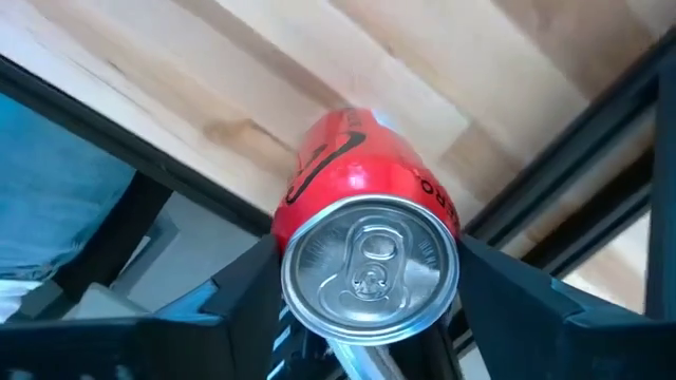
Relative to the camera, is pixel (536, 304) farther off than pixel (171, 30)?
No.
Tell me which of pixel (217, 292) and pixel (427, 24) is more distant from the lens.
Pixel (427, 24) is more distant.
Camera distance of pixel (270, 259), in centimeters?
It's about 8.4 cm away.
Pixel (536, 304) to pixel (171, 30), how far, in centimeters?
Roughly 20.6 cm.
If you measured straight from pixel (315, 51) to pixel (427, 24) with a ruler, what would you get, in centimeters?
I'd say 6.3 cm.
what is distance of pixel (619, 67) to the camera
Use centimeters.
Its depth is about 19.8 cm.
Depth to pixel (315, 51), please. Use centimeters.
Depth: 18.9 cm.
